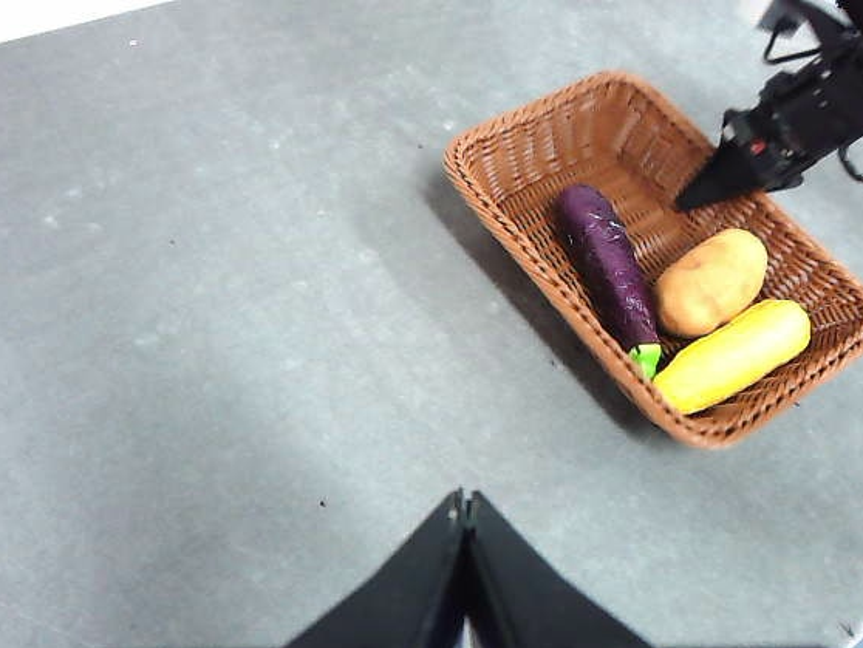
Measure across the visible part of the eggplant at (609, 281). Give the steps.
Physical size ≈ 3.9 cm
Edges: (588, 290), (640, 270)
Apparent size = sqrt((640 - 588)^2 + (290 - 270)^2) = 56 px
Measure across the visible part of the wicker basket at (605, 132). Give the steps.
Physical size ≈ 29.5 cm
Edges: (515, 110), (800, 396)
Apparent size = sqrt((800 - 515)^2 + (396 - 110)^2) = 404 px
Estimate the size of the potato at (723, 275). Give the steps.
Physical size ≈ 9.0 cm
Edges: (658, 319), (764, 248)
Apparent size = sqrt((764 - 658)^2 + (319 - 248)^2) = 128 px
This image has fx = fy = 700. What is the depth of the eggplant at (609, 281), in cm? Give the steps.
Depth = focal length * physical size / apparent size = 700 * 3.9 / 56 = 48.8 cm
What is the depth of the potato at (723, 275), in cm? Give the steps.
Depth = focal length * physical size / apparent size = 700 * 9.0 / 128 = 49.2 cm
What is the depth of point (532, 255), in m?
0.48
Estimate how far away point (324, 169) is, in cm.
59.2
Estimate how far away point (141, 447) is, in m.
0.43
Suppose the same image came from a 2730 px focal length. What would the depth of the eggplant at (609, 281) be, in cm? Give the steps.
Depth = focal length * physical size / apparent size = 2730 * 3.9 / 56 = 190.1 cm
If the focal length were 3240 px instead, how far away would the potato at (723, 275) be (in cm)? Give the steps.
Depth = focal length * physical size / apparent size = 3240 * 9.0 / 128 = 227.8 cm
